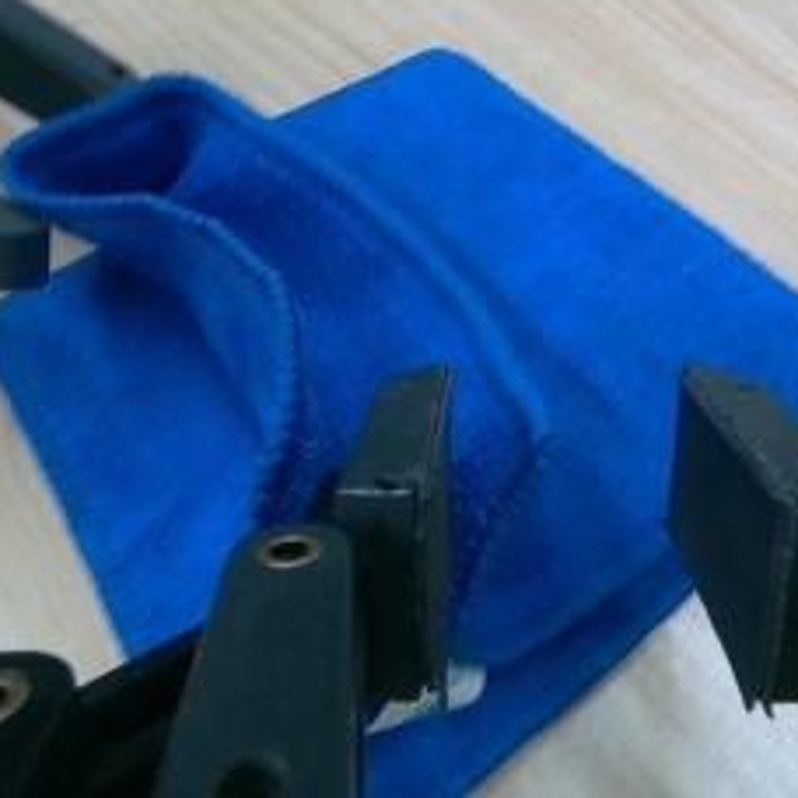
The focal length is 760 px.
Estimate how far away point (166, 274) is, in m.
0.154
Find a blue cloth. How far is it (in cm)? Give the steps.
Position in the image: (393, 229)
Opposite edges: (16, 146), (661, 616)
Size in pixels = √((661 − 16)² + (616 − 146)²) = 798 px
Real size ≈ 14.5 cm
Distance = focal length × real size / size in pixels = 760 × 14.5 / 798 = 13.8 cm
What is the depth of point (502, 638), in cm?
10.9
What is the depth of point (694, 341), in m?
0.145
